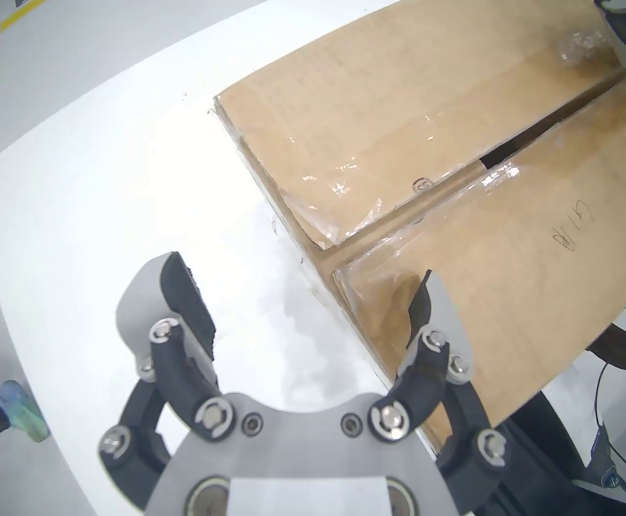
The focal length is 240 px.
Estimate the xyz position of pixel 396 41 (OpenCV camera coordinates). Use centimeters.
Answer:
(6.1, -14.5, 14.5)

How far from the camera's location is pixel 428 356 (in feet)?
0.256

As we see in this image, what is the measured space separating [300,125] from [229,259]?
0.647ft

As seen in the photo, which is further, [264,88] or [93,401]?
[93,401]

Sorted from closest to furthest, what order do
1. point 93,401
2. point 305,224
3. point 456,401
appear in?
1. point 456,401
2. point 305,224
3. point 93,401

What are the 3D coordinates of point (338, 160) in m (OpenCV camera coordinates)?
(0.019, -0.057, 0.131)

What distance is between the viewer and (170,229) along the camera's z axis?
0.971ft

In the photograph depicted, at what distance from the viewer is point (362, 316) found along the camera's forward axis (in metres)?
0.134

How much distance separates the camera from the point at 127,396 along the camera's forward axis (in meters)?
0.277

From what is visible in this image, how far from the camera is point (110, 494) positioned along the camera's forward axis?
26.3 centimetres

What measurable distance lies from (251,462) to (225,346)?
250 millimetres

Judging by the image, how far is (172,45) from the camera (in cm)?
32.0

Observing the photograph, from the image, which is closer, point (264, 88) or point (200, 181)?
point (264, 88)

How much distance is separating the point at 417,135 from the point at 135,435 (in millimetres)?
185

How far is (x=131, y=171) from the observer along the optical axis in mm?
303

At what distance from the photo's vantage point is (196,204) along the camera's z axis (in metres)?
0.299

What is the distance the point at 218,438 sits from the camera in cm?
5.6

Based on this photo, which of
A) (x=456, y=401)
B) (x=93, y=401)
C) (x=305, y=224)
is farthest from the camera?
(x=93, y=401)

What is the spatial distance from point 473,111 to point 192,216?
298 millimetres

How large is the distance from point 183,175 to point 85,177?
141 mm

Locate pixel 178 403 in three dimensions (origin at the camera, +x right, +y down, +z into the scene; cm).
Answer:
(-3.7, 4.2, 6.6)

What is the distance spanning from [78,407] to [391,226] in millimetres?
423
